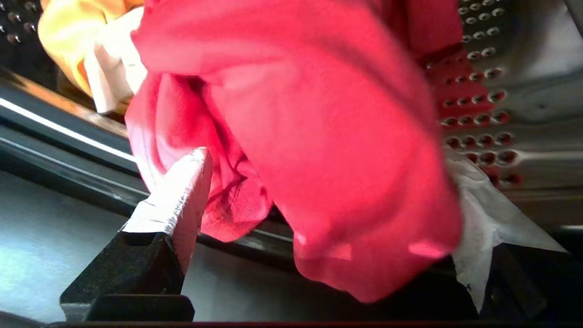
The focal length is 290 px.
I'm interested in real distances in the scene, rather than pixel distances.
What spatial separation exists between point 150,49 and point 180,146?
0.042 m

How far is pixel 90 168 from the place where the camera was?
16.9 centimetres

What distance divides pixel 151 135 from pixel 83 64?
0.345ft

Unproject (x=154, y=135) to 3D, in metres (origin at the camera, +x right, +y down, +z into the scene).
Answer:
(-0.063, -0.014, 0.137)

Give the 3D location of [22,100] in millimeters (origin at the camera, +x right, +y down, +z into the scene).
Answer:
(-152, -37, 168)

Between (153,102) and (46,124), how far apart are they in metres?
0.083

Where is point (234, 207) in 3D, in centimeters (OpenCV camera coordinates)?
(-2.6, 1.9, 13.8)

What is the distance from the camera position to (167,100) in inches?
5.08

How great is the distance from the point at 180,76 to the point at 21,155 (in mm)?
113

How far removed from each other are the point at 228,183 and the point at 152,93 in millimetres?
55

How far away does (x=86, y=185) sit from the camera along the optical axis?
0.548 feet

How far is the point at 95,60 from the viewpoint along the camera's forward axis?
7.43 inches

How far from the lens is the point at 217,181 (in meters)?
0.135

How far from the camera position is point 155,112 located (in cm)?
13.5

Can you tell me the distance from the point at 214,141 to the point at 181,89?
26mm

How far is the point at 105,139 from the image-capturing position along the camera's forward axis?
171mm

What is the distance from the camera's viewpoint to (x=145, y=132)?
139 mm

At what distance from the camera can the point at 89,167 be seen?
0.555ft
